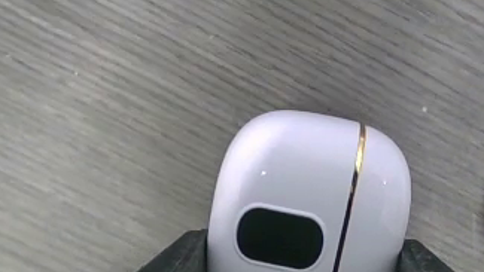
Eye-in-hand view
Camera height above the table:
15.0 cm
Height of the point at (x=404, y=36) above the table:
0.0 cm
